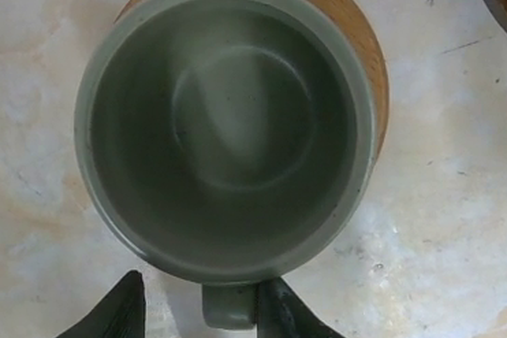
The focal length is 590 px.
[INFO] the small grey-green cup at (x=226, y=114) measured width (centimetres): 6.6
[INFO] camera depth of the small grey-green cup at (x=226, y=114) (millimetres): 147
